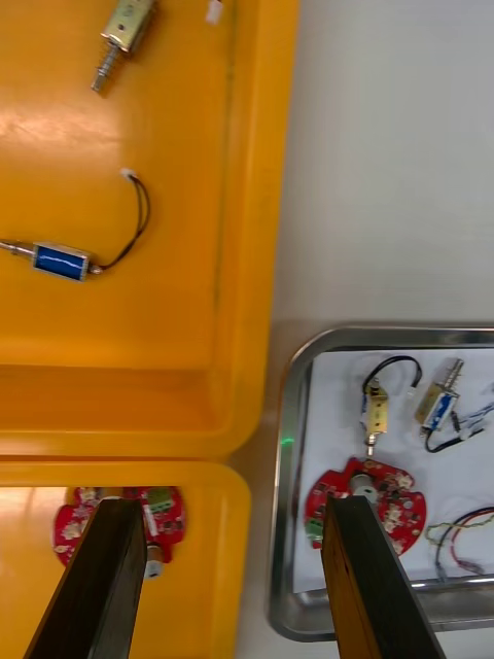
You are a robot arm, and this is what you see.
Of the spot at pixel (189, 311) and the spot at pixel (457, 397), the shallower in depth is the spot at pixel (189, 311).
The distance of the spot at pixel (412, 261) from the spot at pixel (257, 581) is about 27 cm.
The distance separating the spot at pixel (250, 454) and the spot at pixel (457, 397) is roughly 16 cm.
